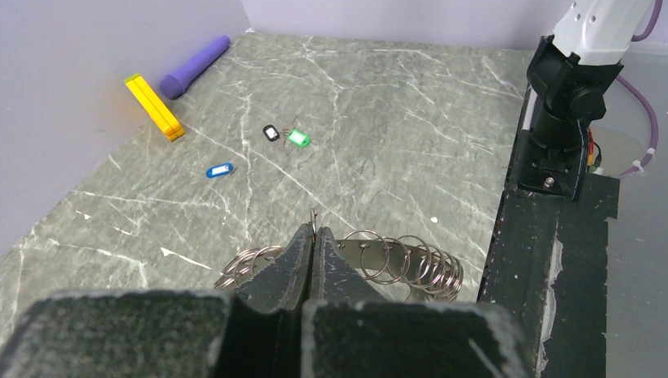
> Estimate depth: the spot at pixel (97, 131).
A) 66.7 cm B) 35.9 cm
A
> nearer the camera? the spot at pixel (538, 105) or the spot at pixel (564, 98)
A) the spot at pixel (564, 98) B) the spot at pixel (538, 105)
A
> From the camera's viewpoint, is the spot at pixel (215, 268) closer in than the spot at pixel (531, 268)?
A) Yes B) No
B
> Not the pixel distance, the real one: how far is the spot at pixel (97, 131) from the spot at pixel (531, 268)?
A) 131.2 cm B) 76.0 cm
B
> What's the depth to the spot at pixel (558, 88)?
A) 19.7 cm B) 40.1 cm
B
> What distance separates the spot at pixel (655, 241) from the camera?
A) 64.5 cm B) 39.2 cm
B
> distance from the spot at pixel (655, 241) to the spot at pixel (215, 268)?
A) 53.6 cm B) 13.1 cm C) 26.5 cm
A
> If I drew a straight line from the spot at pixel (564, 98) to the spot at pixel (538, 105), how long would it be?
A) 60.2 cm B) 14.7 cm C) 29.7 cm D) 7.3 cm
B
